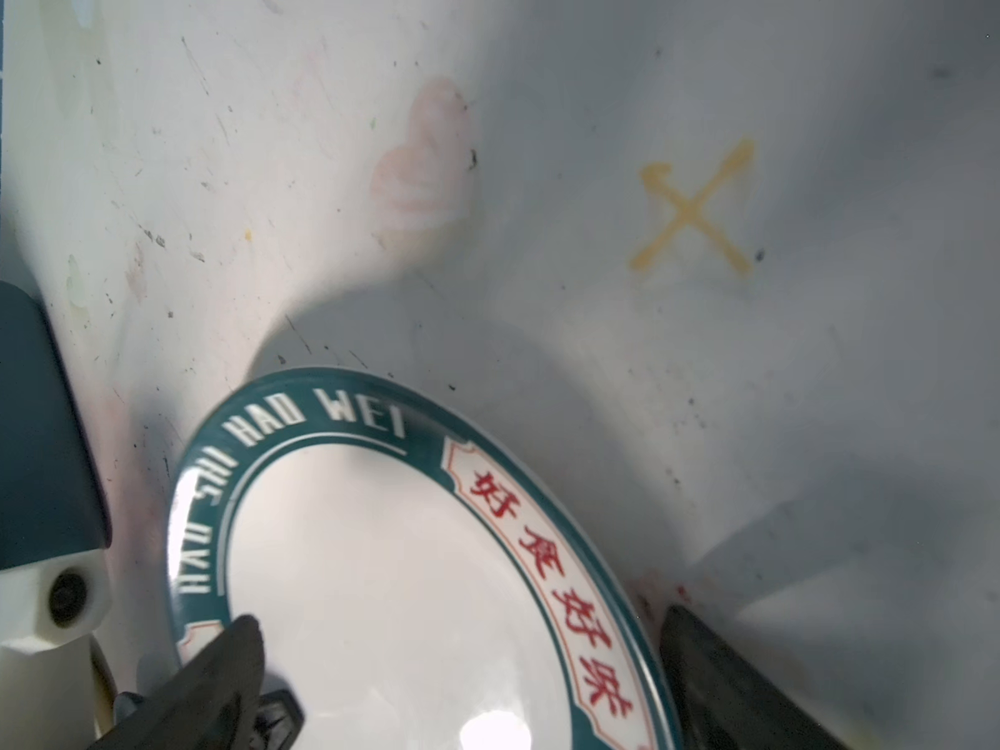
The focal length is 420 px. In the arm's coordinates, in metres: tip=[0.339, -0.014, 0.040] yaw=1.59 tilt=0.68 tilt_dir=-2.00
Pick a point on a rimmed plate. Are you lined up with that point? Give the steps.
Rimmed plate: at (433, 597)
Where the gripper would land, going straight down: (500, 580)
Error right in the image ≈ -0.023 m
Error up in the image ≈ -0.015 m
Image right, in the arm's axes = (cos(yaw), sin(yaw)) = (cos(1.59), sin(1.59)) = (-0.019, 1.000)
Image up, in the arm's axes = (-sin(yaw), cos(yaw)) = (-1.000, -0.019)
Move = error right × image right + error up × image up = -0.023 × (-0.019, 1.000) + (-0.015) × (-1.000, -0.019) = (0.015, -0.023) m
New position = tip + move = (0.339, -0.014) + (0.015, -0.023) = (0.354, -0.037) m
Length of the move = √(0.015² + (-0.023)²) = 0.027 m
Lined up (within 0.02 m)? 0.027 ≥ 0.02, so no
